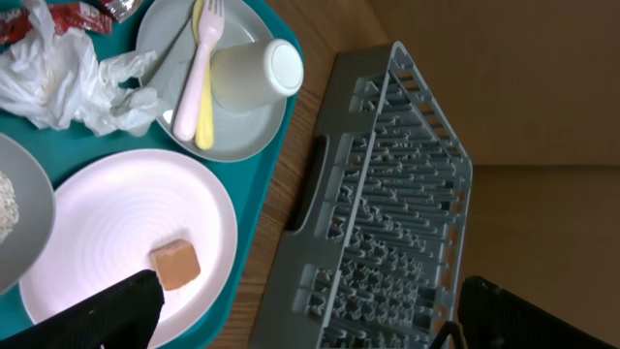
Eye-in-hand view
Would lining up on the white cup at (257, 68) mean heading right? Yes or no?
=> No.
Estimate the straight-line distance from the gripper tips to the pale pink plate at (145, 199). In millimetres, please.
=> 260 millimetres.
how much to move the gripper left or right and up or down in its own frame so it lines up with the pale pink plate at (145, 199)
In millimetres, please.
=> 158 millimetres left, 81 millimetres down.
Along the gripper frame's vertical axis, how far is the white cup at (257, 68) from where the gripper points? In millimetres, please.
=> 31 millimetres up.
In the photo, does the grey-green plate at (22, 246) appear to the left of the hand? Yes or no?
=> Yes.
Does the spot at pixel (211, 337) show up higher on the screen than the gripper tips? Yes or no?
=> No.
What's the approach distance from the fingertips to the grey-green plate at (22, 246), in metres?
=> 0.099 metres.
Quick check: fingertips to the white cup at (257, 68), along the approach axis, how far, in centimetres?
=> 24.8 centimetres.
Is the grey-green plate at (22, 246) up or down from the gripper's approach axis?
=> Down.
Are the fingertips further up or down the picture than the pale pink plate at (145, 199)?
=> Down.
